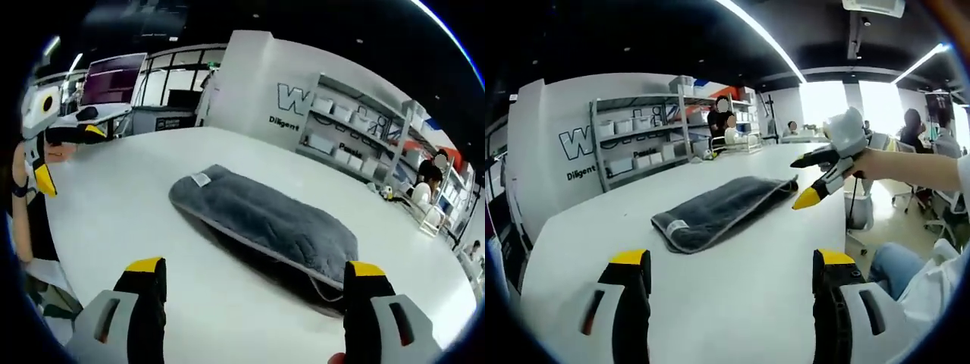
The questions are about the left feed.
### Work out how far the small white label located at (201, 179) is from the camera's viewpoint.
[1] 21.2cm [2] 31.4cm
2

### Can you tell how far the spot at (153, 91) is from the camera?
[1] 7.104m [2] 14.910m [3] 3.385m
3

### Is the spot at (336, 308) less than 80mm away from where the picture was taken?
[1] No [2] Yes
1

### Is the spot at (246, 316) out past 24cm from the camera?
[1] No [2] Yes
1

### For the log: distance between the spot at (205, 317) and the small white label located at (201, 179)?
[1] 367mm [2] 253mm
2

